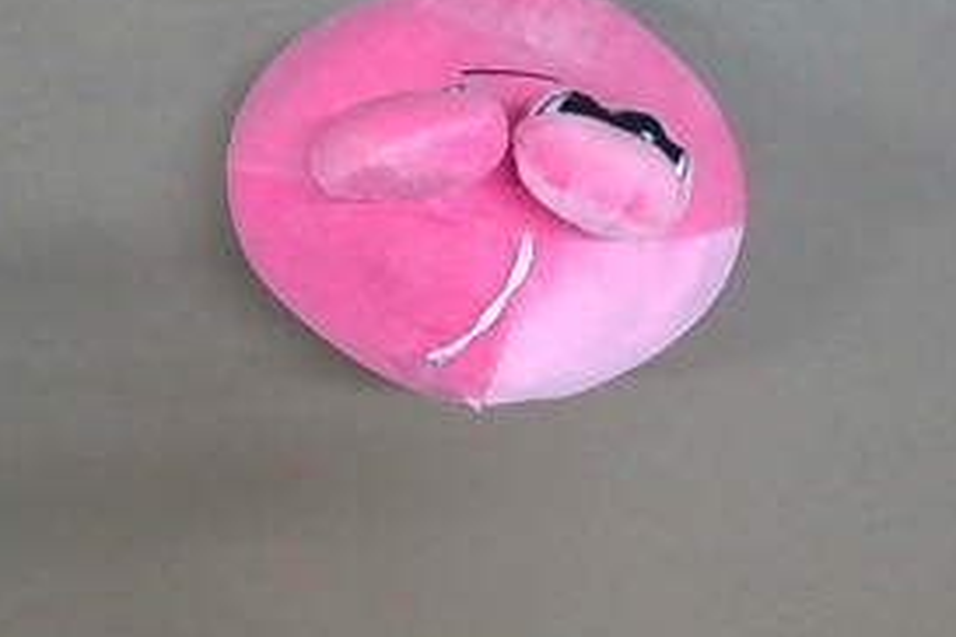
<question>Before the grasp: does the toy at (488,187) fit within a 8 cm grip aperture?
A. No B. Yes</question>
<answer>A. No</answer>
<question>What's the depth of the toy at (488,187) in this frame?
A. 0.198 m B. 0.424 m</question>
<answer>B. 0.424 m</answer>
